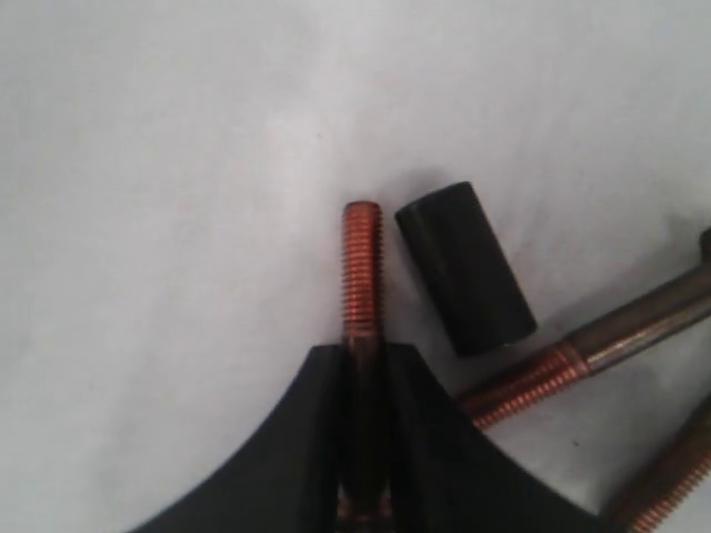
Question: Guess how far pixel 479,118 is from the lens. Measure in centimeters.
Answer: ~11.6 cm

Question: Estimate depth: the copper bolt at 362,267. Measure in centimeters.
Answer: ~10.8 cm

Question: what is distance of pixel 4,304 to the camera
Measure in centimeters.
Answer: ~12.0 cm

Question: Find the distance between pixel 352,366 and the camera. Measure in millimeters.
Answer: ~106 mm

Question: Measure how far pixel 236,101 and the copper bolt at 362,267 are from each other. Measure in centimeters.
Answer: ~4.6 cm

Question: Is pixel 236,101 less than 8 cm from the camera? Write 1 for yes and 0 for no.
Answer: 0

